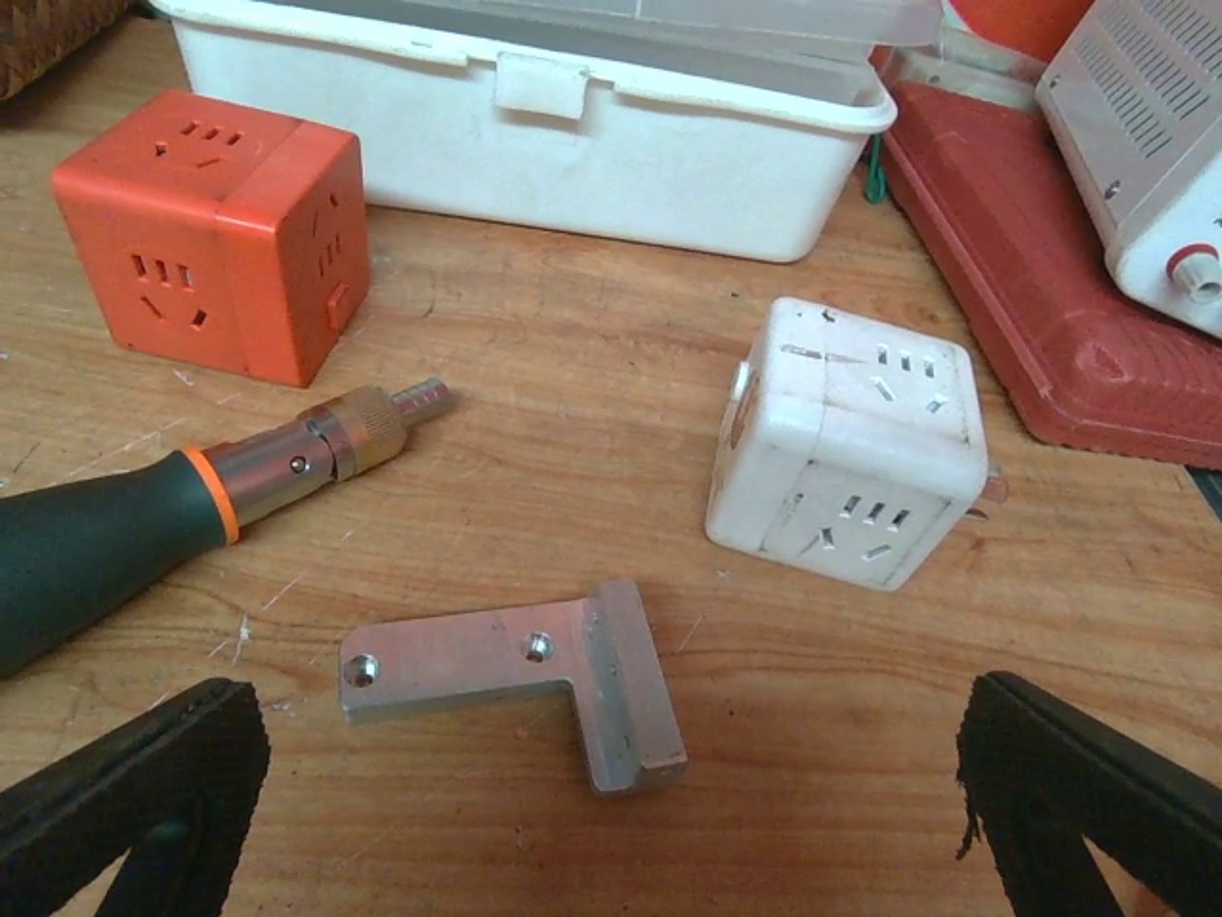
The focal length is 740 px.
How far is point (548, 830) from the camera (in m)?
0.158
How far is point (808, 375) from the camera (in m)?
0.185
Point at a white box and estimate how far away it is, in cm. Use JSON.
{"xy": [850, 467], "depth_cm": 17.8}
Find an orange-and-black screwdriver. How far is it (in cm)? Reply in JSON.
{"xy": [86, 543], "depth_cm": 15.5}
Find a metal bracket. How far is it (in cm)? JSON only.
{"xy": [587, 648], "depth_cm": 17.8}
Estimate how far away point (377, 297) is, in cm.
26.5
